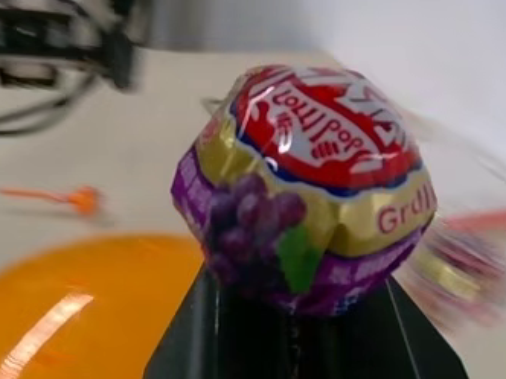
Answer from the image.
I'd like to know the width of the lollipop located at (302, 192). Around 2.8 cm, I'd say.
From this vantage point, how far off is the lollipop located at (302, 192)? The lollipop located at (302, 192) sits about 6.2 cm away.
